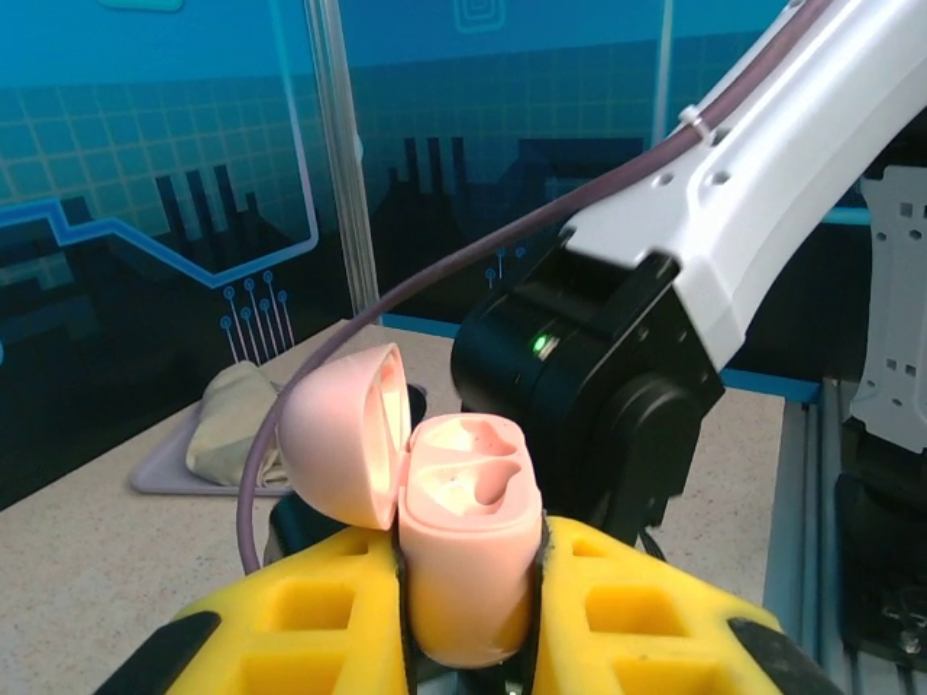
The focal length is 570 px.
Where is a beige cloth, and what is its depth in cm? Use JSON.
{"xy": [239, 397], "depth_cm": 69.0}
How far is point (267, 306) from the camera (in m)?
0.863
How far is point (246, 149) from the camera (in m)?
0.790
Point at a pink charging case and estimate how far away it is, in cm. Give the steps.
Pixel: (455, 478)
Opposite edges: (330, 363), (529, 612)
Size in pixels = sqrt((529 - 330)^2 + (612 - 363)^2) = 319 px
Real size ≈ 4.4 cm
Distance = focal length * real size / size in pixels = 570 * 4.4 / 319 = 7.9 cm
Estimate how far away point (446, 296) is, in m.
0.963
